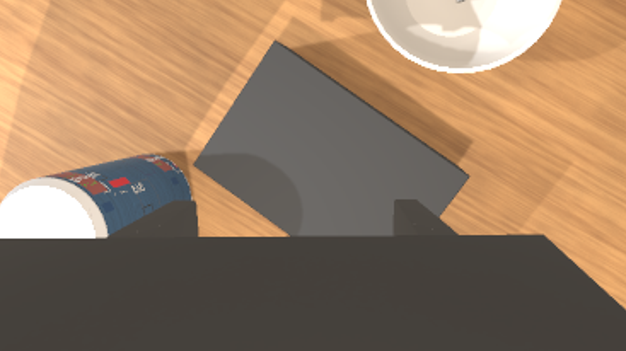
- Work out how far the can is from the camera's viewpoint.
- 22.7cm
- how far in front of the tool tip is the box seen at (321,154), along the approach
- 14.2cm
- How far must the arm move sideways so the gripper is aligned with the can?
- Left: 12.7cm
